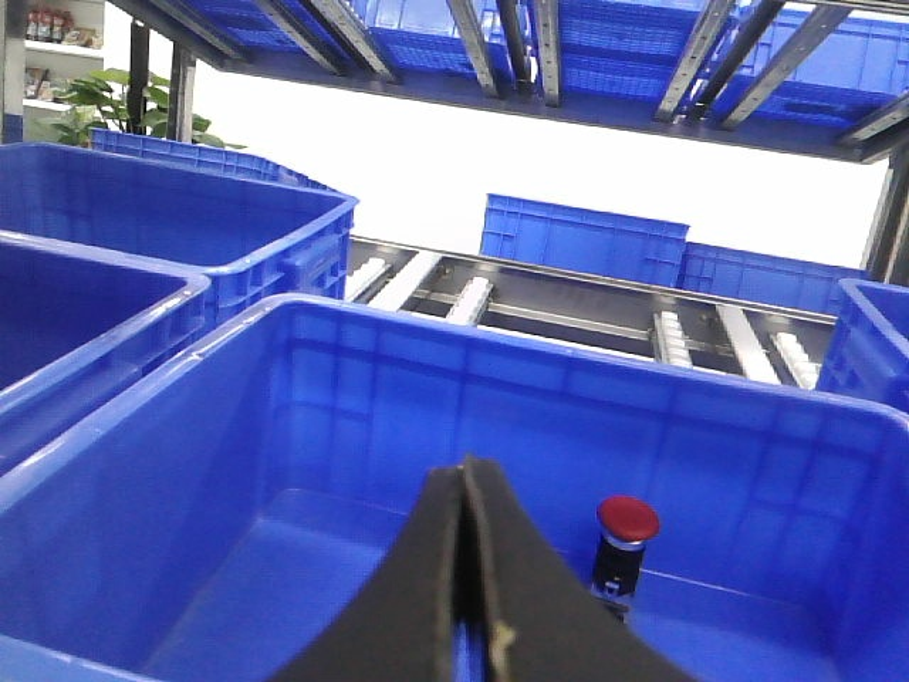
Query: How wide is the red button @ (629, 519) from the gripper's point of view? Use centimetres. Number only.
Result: 3.6
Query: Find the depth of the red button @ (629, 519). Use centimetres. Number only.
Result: 42.2
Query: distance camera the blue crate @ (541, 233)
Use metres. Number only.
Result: 1.151
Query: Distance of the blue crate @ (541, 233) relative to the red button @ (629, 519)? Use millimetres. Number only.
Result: 778
